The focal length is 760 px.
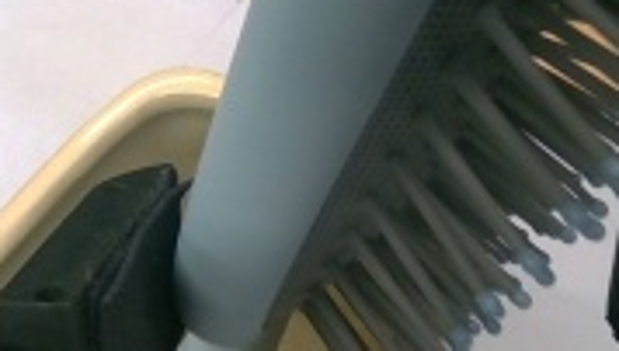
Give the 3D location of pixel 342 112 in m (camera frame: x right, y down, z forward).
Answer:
(0.003, -0.006, 0.068)

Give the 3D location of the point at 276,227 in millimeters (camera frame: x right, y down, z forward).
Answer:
(-3, 5, 77)

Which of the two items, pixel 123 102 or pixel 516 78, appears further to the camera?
pixel 123 102

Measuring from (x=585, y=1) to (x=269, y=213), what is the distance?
36 mm

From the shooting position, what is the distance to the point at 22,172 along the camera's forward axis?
291 mm

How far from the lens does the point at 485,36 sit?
0.225 feet

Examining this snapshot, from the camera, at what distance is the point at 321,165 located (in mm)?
71

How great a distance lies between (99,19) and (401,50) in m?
0.303

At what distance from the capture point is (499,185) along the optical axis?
77 millimetres

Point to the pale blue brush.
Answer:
(422, 46)

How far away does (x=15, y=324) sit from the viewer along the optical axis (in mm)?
69

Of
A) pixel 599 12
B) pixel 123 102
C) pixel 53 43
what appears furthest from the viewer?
pixel 53 43

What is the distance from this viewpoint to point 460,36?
6.8 centimetres

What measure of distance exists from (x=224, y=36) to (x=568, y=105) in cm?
27.1

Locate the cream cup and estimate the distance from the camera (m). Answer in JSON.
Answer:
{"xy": [123, 140], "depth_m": 0.157}

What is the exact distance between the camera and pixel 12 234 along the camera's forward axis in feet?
0.460

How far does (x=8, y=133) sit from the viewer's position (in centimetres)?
30.5

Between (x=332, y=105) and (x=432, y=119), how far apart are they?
1.2 cm

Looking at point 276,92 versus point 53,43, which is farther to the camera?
point 53,43
